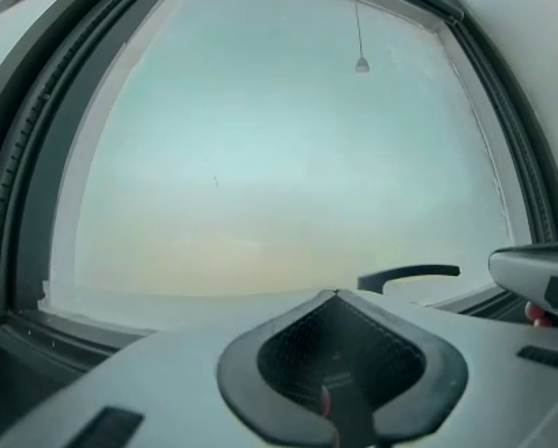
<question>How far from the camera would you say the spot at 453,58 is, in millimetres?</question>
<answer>330</answer>
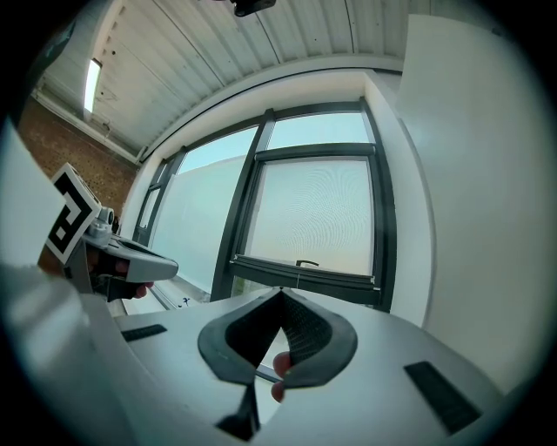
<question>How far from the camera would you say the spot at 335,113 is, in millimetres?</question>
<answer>996</answer>
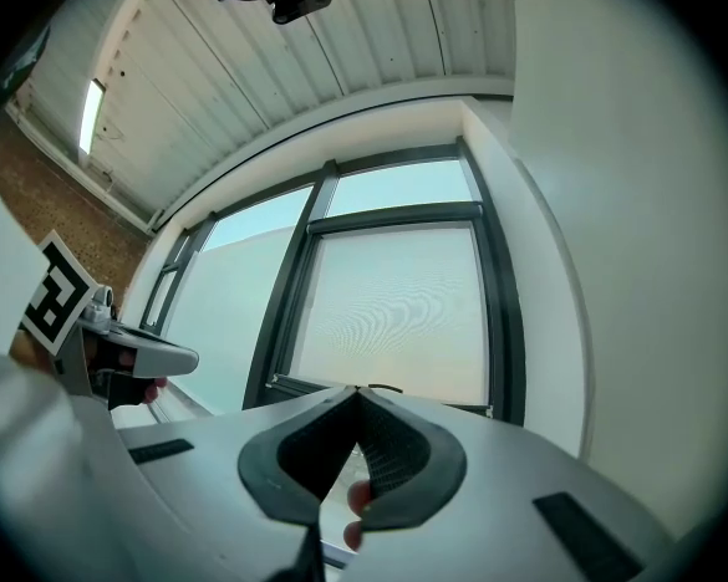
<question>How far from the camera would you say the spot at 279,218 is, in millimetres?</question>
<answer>1346</answer>
